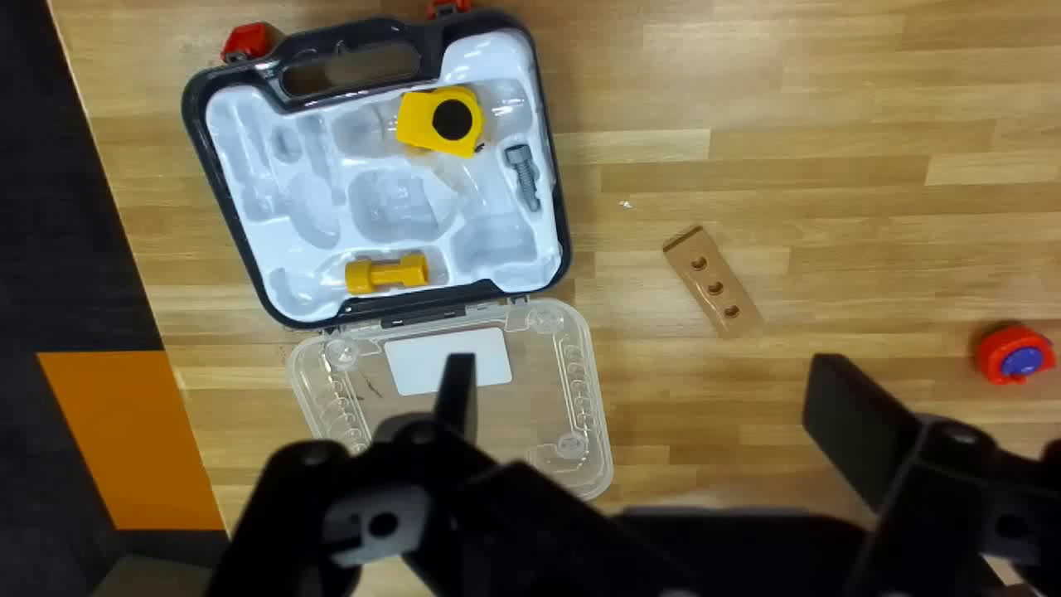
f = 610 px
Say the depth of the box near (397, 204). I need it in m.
0.52 m

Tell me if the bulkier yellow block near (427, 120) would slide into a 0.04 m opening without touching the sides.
no

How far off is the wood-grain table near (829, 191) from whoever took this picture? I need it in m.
0.53 m

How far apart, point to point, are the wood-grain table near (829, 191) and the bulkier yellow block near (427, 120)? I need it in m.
0.35 m

